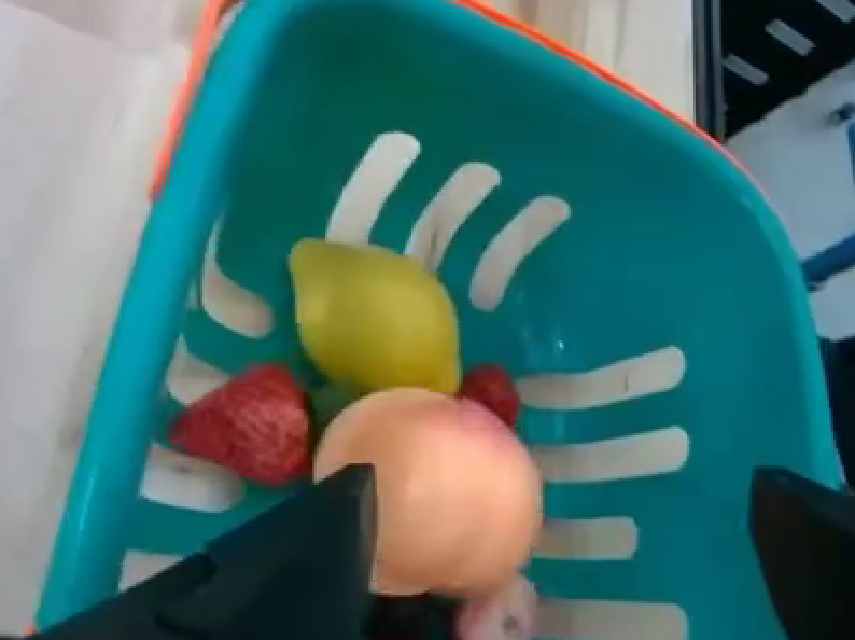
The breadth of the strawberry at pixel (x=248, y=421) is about 3.1 cm.
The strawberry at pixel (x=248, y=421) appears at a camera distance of 18.2 cm.
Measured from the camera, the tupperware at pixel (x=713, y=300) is 21.5 cm away.
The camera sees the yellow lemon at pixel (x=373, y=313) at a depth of 19.1 cm.
